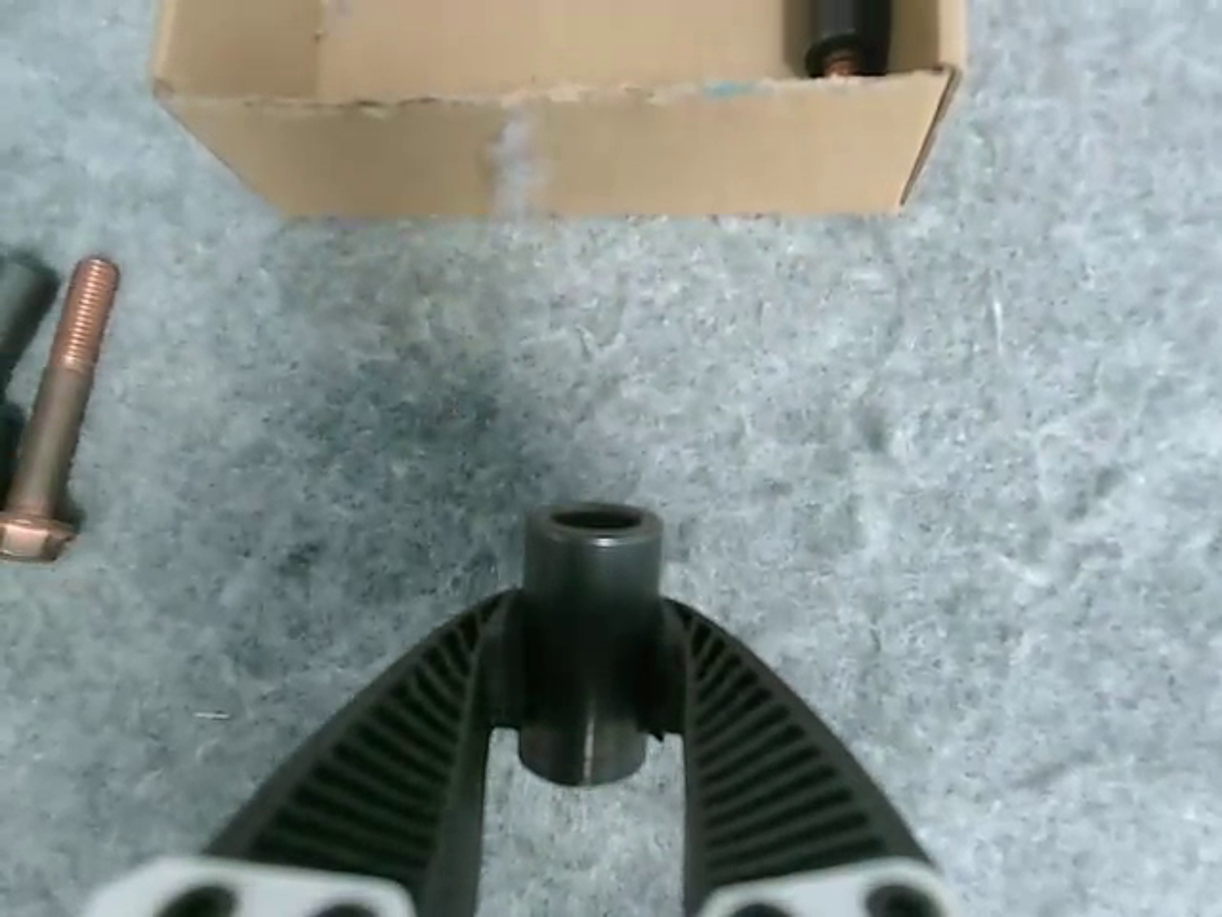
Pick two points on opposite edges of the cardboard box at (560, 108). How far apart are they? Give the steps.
True size ≈ 14.8 cm
Edge pixels: (167, 108), (946, 108)
Size in pixels = 946 - 167 = 779 px
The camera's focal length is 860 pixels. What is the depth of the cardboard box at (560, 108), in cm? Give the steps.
Depth = focal length · true size / size in pixels = 860 · 14.8 / 779 = 16.3 cm
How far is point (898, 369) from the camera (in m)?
0.19
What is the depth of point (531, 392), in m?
0.20
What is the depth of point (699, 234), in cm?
20.1
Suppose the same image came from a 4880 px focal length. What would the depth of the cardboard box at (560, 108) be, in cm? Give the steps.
Depth = focal length · true size / size in pixels = 4880 · 14.8 / 779 = 92.7 cm
